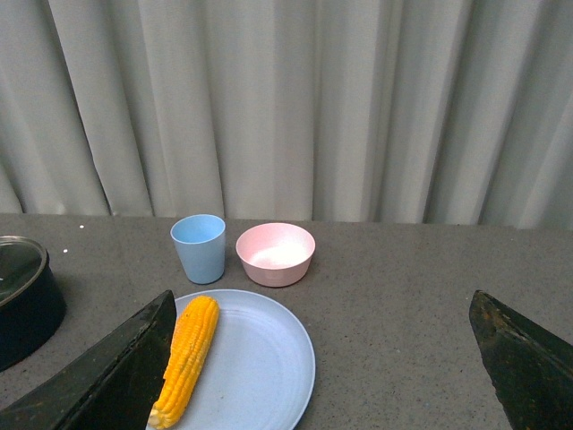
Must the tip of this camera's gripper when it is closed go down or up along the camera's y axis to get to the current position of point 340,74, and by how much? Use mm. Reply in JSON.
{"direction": "up", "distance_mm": 254}

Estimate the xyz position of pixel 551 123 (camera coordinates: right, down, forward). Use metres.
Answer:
(0.429, -0.156, 0.571)

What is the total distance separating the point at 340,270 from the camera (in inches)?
22.05

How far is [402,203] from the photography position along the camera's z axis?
0.684 meters

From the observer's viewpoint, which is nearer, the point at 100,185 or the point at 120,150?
the point at 120,150

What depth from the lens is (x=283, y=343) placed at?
422 millimetres

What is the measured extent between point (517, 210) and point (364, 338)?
17.07 inches

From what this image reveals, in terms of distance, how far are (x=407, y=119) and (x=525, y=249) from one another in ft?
0.984

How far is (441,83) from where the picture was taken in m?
0.557

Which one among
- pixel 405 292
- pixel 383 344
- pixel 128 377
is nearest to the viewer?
pixel 128 377

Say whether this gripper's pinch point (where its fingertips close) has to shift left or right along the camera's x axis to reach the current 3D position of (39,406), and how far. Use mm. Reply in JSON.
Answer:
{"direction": "left", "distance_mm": 50}

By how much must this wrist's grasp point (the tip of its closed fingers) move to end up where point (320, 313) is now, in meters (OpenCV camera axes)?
(0.038, 0.104, 0.381)

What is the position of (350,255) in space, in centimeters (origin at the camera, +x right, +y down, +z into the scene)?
(10.6, 6.1, 59.4)

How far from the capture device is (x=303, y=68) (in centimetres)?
56.0

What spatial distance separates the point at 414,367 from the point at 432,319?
0.284 feet

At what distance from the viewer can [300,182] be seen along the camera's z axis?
2.167ft

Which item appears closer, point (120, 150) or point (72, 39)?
point (72, 39)

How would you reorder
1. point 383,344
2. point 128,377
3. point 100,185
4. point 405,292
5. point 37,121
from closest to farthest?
point 128,377 → point 383,344 → point 405,292 → point 37,121 → point 100,185

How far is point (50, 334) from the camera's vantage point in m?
0.451

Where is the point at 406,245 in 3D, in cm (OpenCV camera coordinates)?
(21.0, 4.5, 62.2)

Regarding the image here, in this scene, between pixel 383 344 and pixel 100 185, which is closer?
pixel 383 344

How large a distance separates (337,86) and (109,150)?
40.5 centimetres

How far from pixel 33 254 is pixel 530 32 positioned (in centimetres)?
76.1

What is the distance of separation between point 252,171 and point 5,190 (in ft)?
1.622

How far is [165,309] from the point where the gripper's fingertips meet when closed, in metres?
0.040

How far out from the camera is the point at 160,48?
1.749 ft

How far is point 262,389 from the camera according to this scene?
0.378 meters
